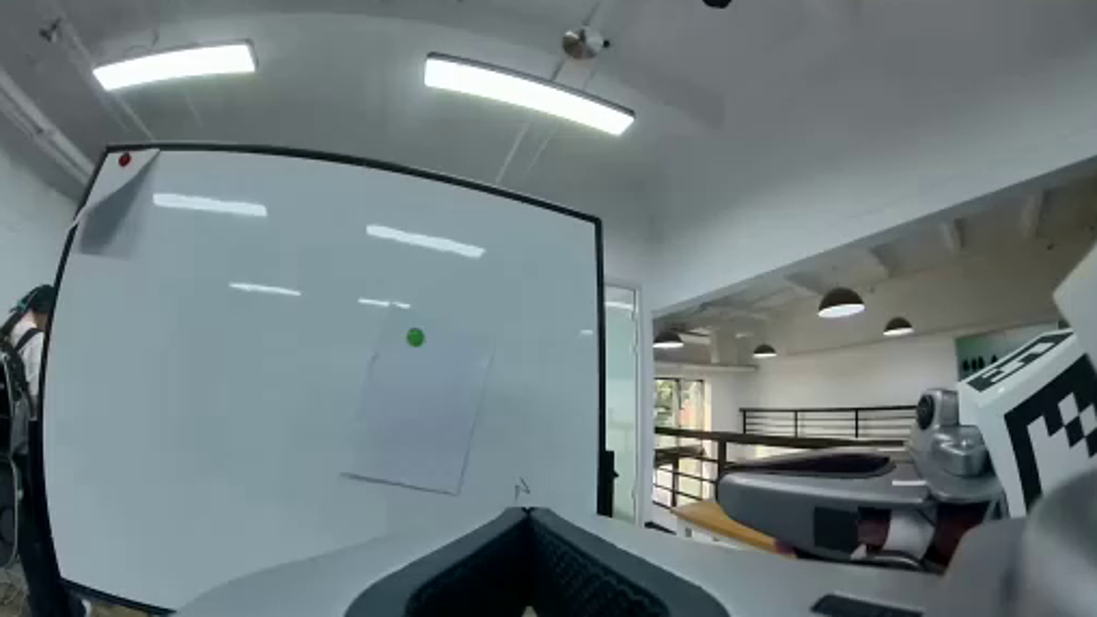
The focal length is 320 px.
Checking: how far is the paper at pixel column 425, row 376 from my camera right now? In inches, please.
around 22 inches
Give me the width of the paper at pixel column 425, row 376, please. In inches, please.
around 8 inches
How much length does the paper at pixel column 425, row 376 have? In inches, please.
around 11 inches
